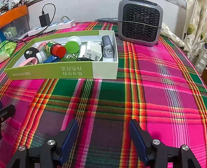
### Going by depth from the camera, is the grey fan heater at column 139, row 21 the nearer one relative to the white charger at column 93, row 52? Return a boolean.
false

### From the spot at pixel column 152, row 71, how far is the red-capped bottle at column 56, row 48?
19.8 cm

### From the camera, how far is the red-capped bottle at column 56, row 48?
19.7 cm

### What's the camera depth reading for the black torch at column 107, row 48?
19.4 cm

### The green ball at column 72, row 47 — depth?
21.6 cm

### the spot at pixel column 74, row 165 or the spot at pixel column 108, row 106 nearer to camera
the spot at pixel column 74, row 165

### I want to know how far the spot at pixel column 94, row 25 is from the camera.
41.6 cm

### Which is closer: the spot at pixel column 162, row 64, the spot at pixel column 50, row 129?
the spot at pixel column 50, row 129

